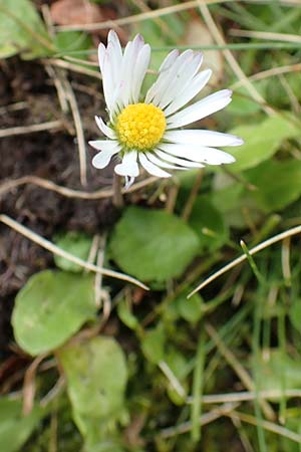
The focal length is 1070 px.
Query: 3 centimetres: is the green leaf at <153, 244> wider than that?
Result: no
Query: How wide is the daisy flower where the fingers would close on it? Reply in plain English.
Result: The daisy flower: about 2 centimetres.
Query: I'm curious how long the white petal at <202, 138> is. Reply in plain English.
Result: About 1 centimetre, I think.
